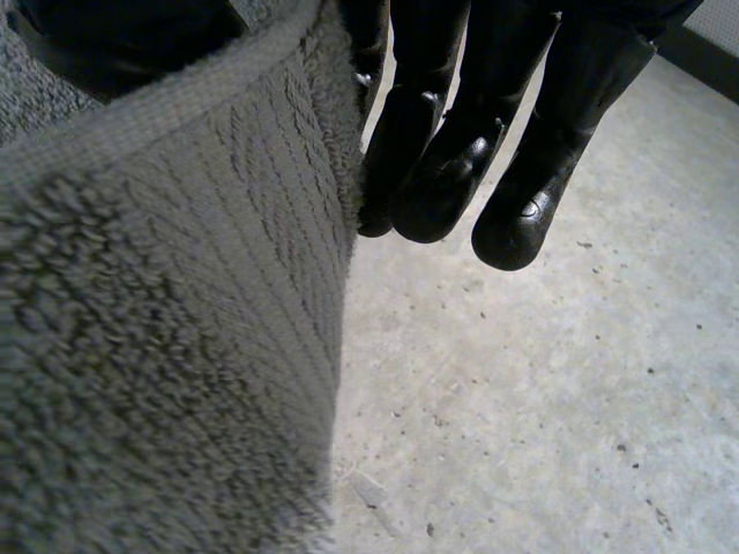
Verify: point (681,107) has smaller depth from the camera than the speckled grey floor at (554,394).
no
